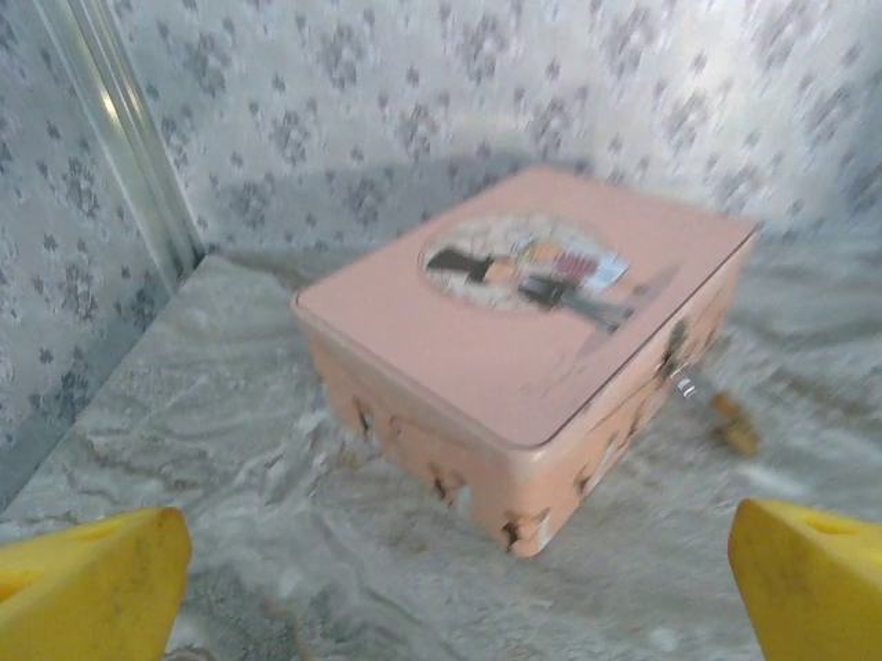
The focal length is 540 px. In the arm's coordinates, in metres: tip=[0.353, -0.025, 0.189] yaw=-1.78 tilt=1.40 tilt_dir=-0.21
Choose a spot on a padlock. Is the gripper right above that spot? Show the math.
Padlock: pixel (732, 433)
Where the gripper would land: below the image
Error right in the image ≈ 0.164 m
Error up in the image ≈ 0.163 m
Image right, in the arm's axes = (cos(yaw), sin(yaw)) = (cos(-1.78), sin(-1.78)) = (-0.208, -0.978)
Image up, in the arm's axes = (-sin(yaw), cos(yaw)) = (0.978, -0.208)
Move = error right × image right + error up × image up = 0.164 × (-0.208, -0.978) + 0.163 × (0.978, -0.208) = (0.125, -0.194) m
Goal = tip + move = (0.353, -0.025) + (0.125, -0.194) = (0.478, -0.219) m
Length of the move = √(0.125² + (-0.194)²) = 0.231 m
Lined up (within 0.02 m)? 0.231 ≥ 0.02, so no
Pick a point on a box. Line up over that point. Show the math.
Box: pixel (531, 331)
Where the gripper would land: below the image
Error right in the image ≈ 0.042 m
Error up in the image ≈ 0.166 m
Image right, in the arm's axes = (cos(yaw), sin(yaw)) = (cos(-1.78), sin(-1.78)) = (-0.208, -0.978)
Image up, in the arm's axes = (-sin(yaw), cos(yaw)) = (0.978, -0.208)
Move = error right × image right + error up × image up = 0.042 × (-0.208, -0.978) + 0.166 × (0.978, -0.208) = (0.154, -0.076) m
Goal = tip + move = (0.353, -0.025) + (0.154, -0.076) = (0.507, -0.101) m
Length of the move = √(0.154² + (-0.076)²) = 0.172 m
Lined up before moving (within 0.02 m)? 0.172 ≥ 0.02, so no
